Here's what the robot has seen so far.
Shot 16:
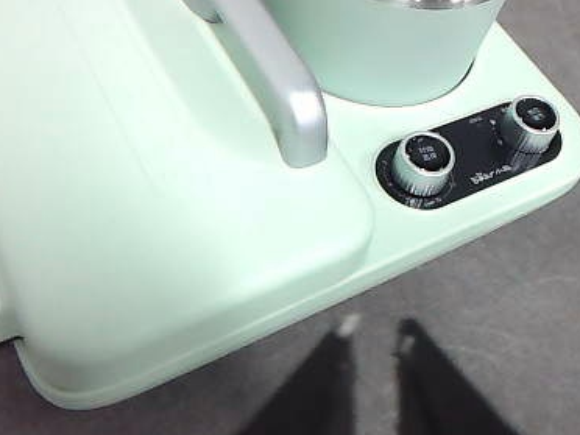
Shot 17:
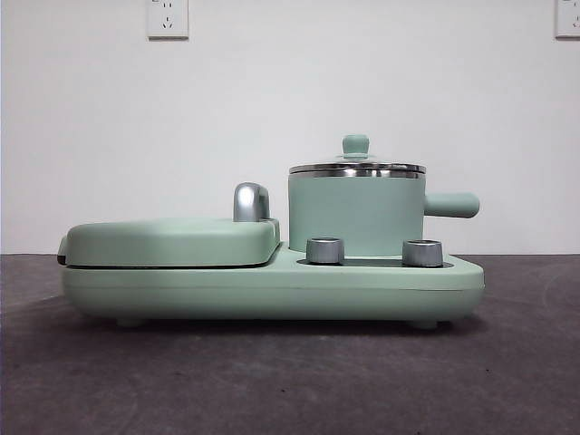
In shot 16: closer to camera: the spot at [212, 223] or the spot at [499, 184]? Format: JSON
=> {"answer": "spot at [212, 223]"}
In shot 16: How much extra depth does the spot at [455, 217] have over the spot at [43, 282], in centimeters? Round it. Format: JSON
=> {"answer_cm": 8}
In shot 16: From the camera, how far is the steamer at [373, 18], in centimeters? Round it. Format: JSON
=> {"answer_cm": 37}
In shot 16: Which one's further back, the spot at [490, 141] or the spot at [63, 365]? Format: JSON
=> {"answer": "spot at [490, 141]"}
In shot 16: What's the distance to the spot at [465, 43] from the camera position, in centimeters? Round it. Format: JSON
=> {"answer_cm": 40}
